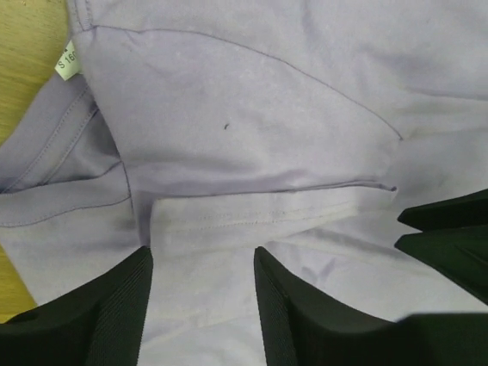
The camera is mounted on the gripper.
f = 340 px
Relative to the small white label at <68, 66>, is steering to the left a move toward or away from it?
toward
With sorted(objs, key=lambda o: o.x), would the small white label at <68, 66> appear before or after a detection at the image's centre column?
before
